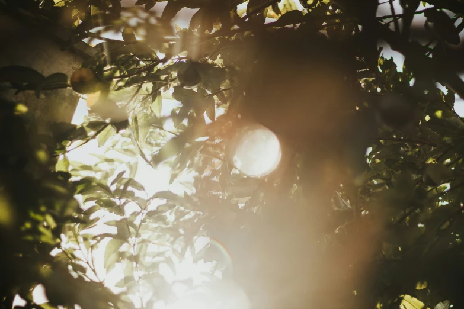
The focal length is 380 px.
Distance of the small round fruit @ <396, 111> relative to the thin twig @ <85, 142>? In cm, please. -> About 53.9 cm.
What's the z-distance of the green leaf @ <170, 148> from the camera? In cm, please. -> Estimated at 69.3 cm.
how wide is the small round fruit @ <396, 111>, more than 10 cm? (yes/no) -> no
